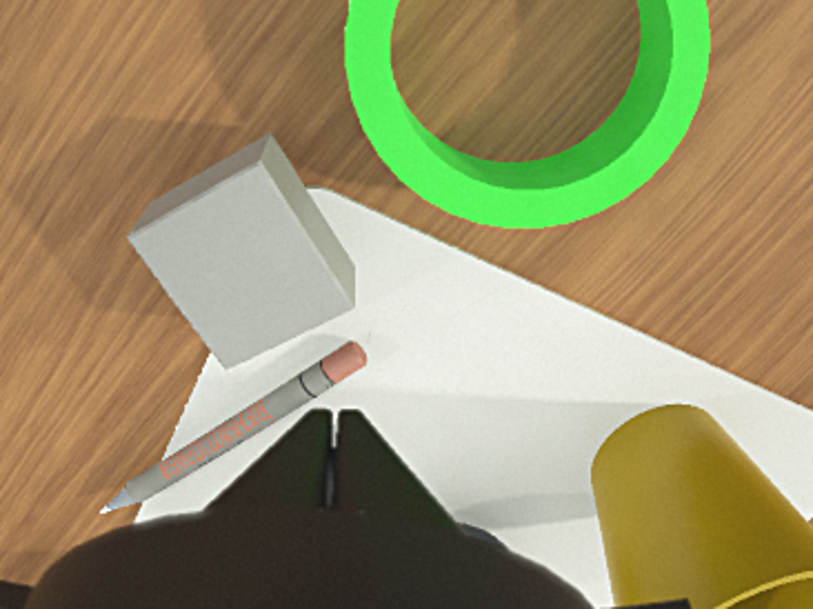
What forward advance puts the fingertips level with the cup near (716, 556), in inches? 0.7 inches
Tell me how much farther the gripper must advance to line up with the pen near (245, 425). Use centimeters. 8.4 centimeters
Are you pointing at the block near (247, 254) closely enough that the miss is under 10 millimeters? no
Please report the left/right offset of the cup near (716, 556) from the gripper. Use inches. right: 4.1 inches
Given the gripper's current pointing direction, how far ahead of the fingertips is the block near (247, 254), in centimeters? 6.5 centimeters
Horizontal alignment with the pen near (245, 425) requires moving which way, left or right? left
